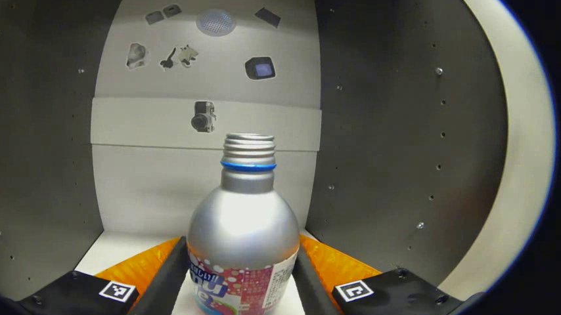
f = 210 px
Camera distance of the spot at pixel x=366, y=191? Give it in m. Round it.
It's 0.23 meters away.
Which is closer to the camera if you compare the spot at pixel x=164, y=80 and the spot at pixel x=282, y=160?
The spot at pixel x=164, y=80, by the look of it.
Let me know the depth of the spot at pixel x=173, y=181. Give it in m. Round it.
It's roughly 0.25 meters from the lens.
